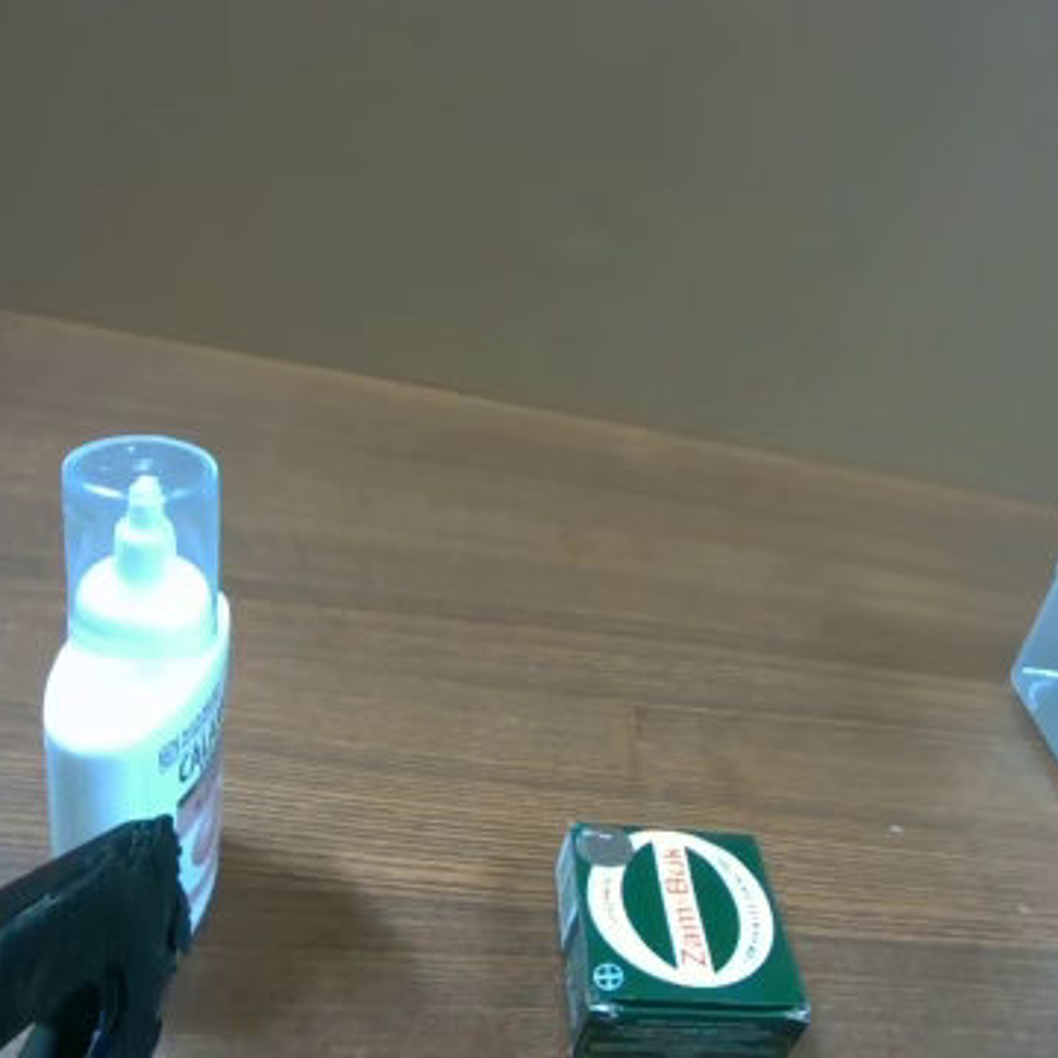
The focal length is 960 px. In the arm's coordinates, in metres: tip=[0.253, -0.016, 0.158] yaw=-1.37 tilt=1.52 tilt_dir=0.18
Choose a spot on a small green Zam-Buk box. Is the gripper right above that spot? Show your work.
Small green Zam-Buk box: at (677, 944)
Spot straight below the gripper: below the image
Error right in the image ≈ 0.045 m
Error up in the image ≈ 0.104 m
Image right, in the arm's axes = (cos(yaw), sin(yaw)) = (cos(-1.37), sin(-1.37)) = (0.199, -0.980)
Image up, in the arm's axes = (-sin(yaw), cos(yaw)) = (0.980, 0.199)
Move = error right × image right + error up × image up = 0.045 × (0.199, -0.980) + 0.104 × (0.980, 0.199) = (0.111, -0.023) m
Target = tip + move = (0.253, -0.016) + (0.111, -0.023) = (0.364, -0.039) m
Length of the move = √(0.111² + (-0.023)²) = 0.113 m
Lined up (within 0.02 m)? 0.113 ≥ 0.02, so no
